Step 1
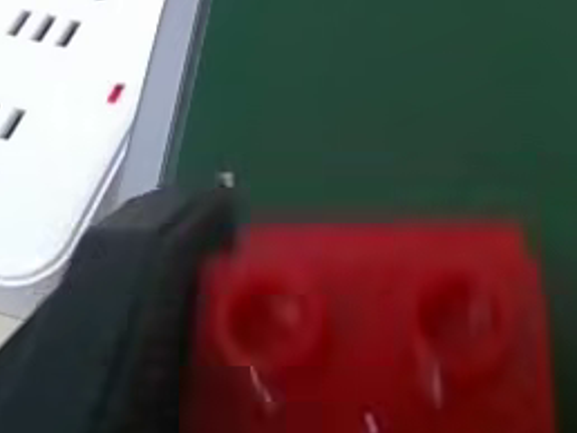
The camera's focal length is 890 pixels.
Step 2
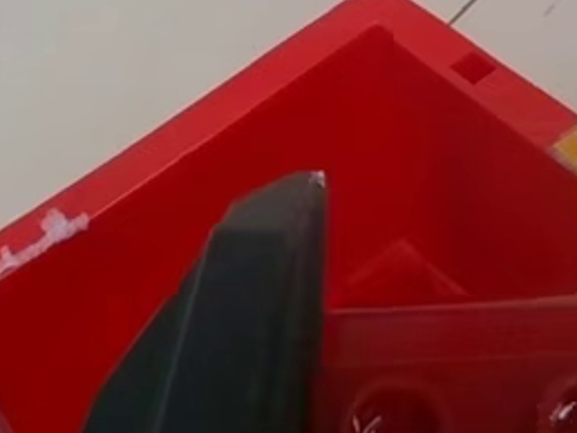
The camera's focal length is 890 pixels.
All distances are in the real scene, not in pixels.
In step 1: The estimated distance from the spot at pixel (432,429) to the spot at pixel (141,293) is 2.8 centimeters.
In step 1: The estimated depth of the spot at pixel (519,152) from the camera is 11.7 centimeters.
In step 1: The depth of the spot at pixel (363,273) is 8.9 centimeters.
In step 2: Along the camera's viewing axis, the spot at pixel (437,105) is 16.7 centimeters out.
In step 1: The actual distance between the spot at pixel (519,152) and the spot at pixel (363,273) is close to 4.0 centimeters.
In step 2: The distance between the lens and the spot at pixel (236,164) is 17.0 centimeters.
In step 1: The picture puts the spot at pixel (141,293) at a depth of 7.7 centimeters.
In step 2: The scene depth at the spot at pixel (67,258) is 16.0 centimeters.
